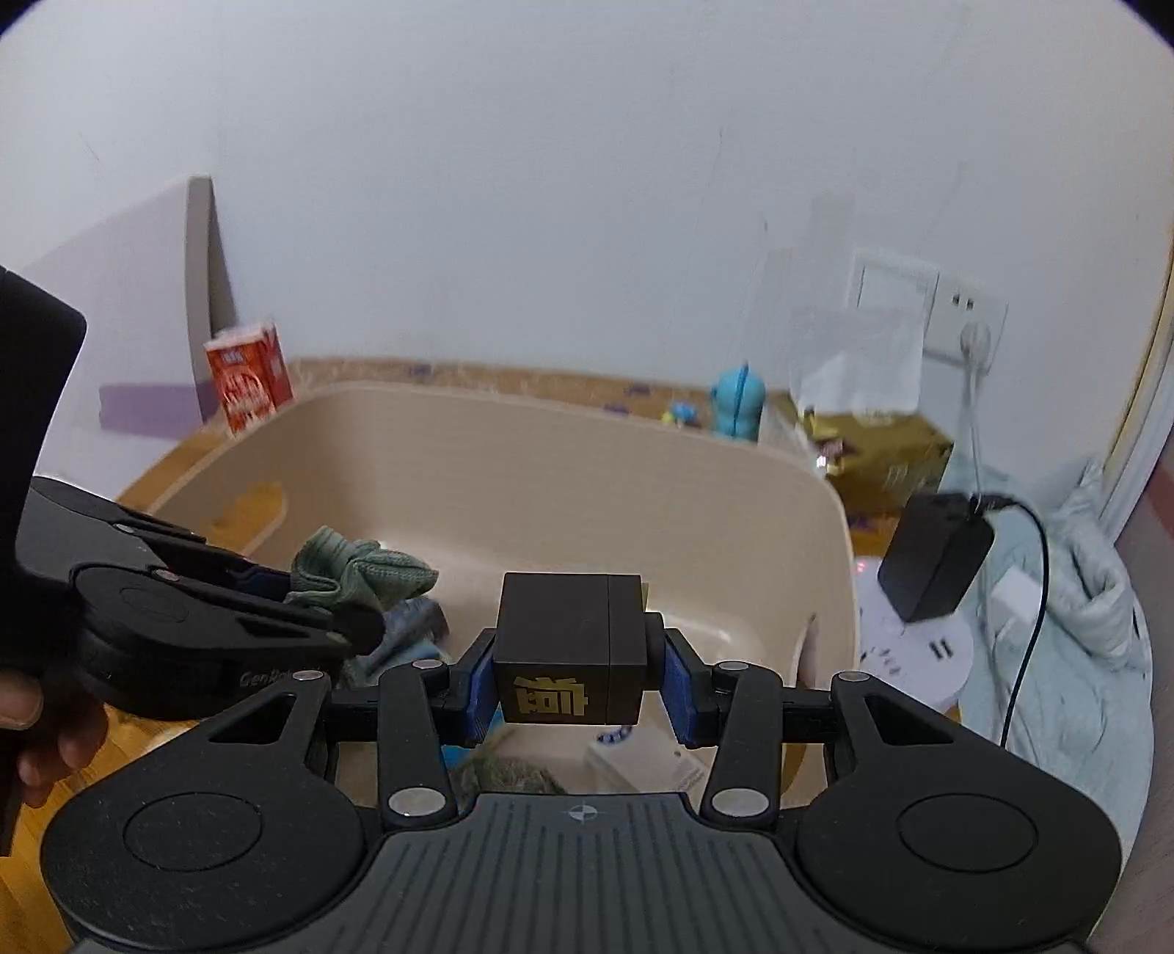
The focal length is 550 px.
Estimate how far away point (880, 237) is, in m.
0.410
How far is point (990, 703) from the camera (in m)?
0.322
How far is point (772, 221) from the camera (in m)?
0.435
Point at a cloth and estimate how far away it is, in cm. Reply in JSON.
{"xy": [360, 569], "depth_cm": 20.9}
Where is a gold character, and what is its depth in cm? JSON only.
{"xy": [553, 698], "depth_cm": 12.3}
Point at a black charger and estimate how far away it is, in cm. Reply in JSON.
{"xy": [936, 555], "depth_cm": 24.0}
